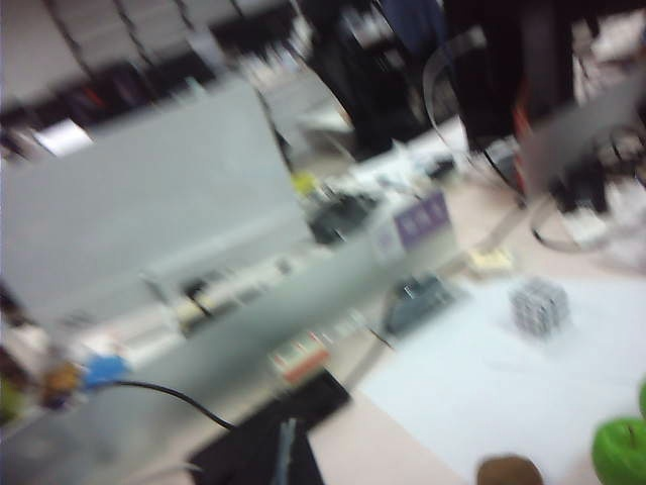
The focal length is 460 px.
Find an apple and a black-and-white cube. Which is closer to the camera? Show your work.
Apple: at (621, 453), depth ≈ 46.4 cm
Black-and-white cube: at (540, 306), depth ≈ 67.9 cm
Comparison: 46.4 < 67.9
Answer: apple
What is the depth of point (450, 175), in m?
1.208
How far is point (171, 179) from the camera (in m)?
0.790
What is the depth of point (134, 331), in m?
0.882
